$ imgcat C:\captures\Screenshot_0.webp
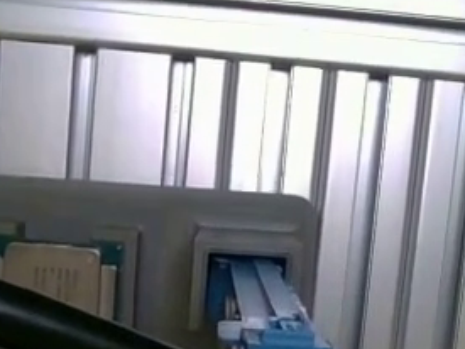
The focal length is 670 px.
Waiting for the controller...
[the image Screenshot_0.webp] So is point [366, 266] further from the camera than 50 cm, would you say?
no
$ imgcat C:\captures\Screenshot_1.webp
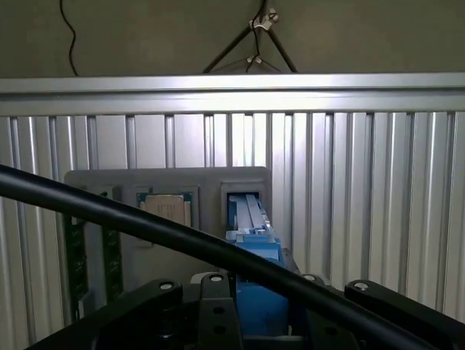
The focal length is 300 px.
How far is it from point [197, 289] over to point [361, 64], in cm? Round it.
122 cm
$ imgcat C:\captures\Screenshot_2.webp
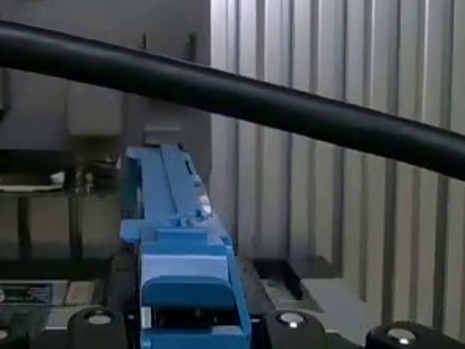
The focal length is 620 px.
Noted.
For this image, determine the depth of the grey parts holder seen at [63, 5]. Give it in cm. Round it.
43 cm
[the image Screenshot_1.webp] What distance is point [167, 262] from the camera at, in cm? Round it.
30 cm
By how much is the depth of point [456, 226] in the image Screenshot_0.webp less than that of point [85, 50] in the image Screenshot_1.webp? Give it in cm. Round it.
84 cm
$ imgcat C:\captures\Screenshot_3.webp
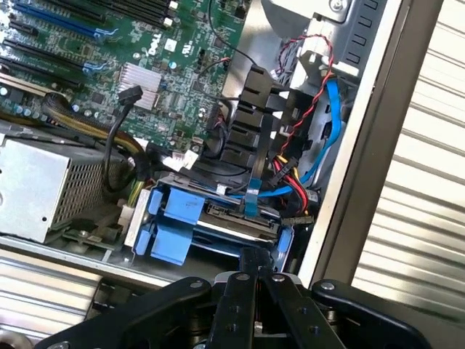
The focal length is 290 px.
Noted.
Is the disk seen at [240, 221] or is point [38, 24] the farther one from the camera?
point [38, 24]
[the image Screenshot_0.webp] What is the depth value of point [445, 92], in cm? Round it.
28 cm
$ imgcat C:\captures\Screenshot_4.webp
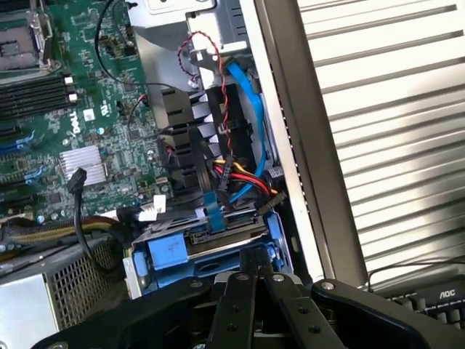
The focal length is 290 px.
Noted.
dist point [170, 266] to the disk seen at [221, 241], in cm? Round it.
4 cm
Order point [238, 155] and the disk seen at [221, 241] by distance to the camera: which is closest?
the disk seen at [221, 241]
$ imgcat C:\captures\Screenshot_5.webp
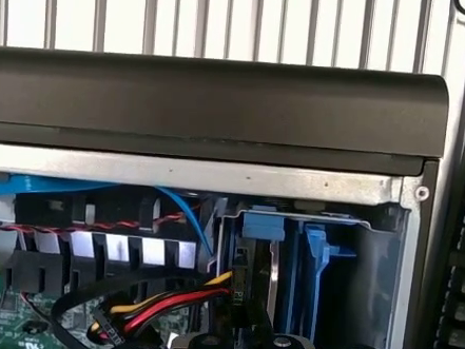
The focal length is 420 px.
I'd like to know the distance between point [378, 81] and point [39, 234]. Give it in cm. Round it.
19 cm
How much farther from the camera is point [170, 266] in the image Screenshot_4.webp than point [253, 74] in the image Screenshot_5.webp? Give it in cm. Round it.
6 cm
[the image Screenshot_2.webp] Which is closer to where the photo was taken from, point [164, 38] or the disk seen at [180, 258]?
the disk seen at [180, 258]
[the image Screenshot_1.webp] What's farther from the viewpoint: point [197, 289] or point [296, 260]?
point [296, 260]
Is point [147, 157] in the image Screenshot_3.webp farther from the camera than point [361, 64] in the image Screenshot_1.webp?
no
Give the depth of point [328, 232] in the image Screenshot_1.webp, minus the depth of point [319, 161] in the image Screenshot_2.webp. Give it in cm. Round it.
-18 cm
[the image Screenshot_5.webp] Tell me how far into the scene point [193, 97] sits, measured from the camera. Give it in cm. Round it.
15 cm
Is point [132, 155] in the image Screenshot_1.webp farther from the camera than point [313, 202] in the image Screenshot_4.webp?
yes
